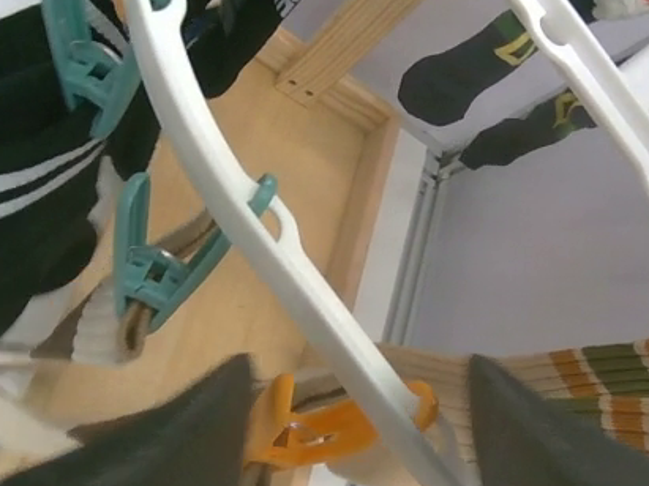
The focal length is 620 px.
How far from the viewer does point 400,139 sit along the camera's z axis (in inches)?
31.08

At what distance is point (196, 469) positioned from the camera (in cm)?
10.1

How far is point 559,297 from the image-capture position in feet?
1.914

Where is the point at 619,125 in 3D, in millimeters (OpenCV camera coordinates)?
(99, -39, 203)

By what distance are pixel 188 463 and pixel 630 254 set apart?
530 mm

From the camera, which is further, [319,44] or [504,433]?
[319,44]

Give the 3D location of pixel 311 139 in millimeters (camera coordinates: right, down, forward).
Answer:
(-13, -113, 694)

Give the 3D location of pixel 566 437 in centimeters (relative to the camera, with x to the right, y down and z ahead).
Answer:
(3.6, 2.9, 8.7)

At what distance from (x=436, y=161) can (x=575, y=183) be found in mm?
226

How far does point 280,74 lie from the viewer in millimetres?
689

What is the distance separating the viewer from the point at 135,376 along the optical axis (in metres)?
0.517

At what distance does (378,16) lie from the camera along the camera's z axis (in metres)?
0.606

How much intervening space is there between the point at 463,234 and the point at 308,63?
0.896 feet

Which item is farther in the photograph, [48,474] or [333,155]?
[333,155]

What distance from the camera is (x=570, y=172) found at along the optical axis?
66.0 centimetres

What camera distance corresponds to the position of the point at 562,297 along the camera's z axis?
1.908 feet

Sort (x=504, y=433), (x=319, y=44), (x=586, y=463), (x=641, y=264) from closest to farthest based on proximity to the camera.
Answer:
1. (x=586, y=463)
2. (x=504, y=433)
3. (x=641, y=264)
4. (x=319, y=44)

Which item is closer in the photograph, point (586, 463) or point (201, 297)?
point (586, 463)

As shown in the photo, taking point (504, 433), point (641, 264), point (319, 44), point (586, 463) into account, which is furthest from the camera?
point (319, 44)

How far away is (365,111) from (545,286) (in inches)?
11.21

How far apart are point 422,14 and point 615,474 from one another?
0.656 metres

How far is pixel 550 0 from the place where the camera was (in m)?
0.206

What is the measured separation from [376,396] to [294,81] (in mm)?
604
